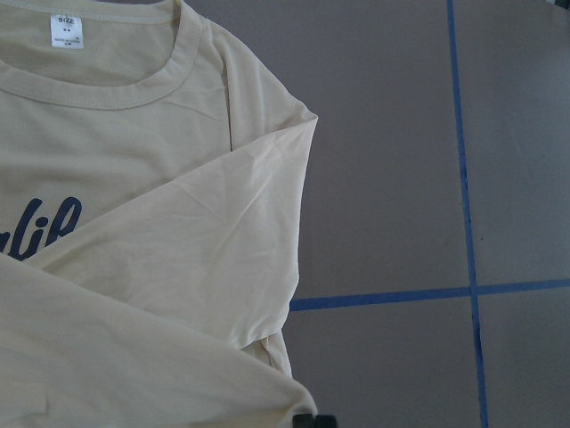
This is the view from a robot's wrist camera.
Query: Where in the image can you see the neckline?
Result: (152, 89)
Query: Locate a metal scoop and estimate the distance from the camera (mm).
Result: can't see any metal scoop
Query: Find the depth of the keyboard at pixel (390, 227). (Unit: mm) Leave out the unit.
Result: not in frame
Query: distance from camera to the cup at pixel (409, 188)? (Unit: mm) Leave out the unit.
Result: not found
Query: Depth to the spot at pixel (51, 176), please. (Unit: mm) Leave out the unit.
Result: 286
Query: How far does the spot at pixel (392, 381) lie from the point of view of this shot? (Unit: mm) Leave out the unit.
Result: 391
